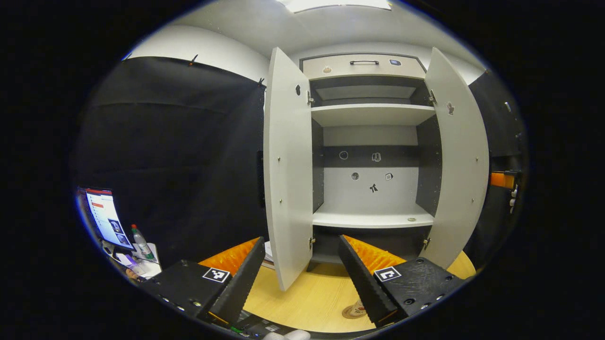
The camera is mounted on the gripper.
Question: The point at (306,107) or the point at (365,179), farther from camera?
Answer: point at (365,179)

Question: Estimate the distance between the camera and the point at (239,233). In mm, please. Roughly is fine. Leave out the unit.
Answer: 980

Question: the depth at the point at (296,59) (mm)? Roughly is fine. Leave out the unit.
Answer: 1477

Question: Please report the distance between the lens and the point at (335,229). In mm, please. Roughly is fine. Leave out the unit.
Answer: 728

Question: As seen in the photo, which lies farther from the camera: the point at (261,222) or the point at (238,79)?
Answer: point at (261,222)

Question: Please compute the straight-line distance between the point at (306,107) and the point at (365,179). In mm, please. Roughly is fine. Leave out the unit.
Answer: 466

